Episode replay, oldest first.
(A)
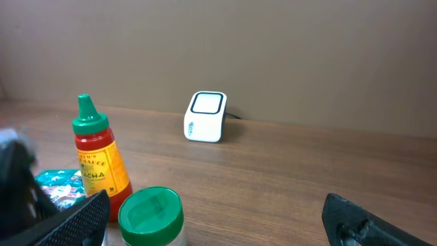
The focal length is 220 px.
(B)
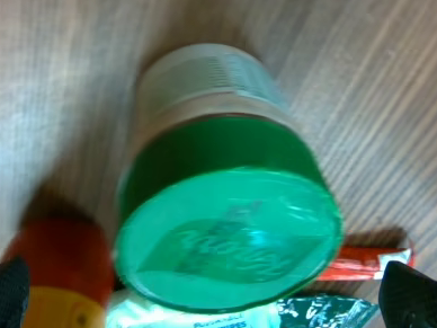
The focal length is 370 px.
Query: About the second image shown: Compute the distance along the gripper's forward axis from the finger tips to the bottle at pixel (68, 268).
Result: 6.1 cm.
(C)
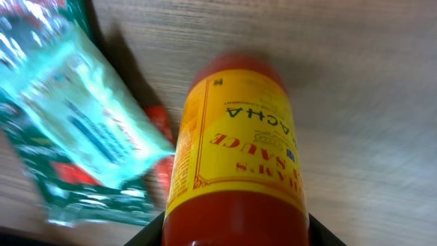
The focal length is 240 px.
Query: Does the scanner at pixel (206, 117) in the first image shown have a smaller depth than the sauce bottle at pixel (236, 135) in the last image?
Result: Nope.
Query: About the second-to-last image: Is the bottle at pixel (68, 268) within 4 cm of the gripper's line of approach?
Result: Nope.
